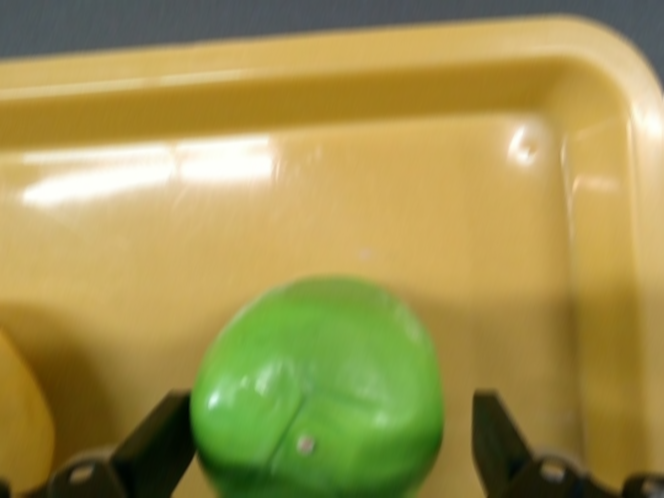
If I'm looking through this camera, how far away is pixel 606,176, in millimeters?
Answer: ~161 millimetres
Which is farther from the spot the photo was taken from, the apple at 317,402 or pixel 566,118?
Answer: pixel 566,118
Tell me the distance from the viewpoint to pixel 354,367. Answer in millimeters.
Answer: ~122 millimetres
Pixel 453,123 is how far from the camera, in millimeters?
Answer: ~182 millimetres
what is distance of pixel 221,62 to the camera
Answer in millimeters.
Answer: ~157 millimetres
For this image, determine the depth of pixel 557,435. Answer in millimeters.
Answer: ~182 millimetres
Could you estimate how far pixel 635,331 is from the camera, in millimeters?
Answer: ~156 millimetres
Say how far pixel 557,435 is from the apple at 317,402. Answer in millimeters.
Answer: ~115 millimetres
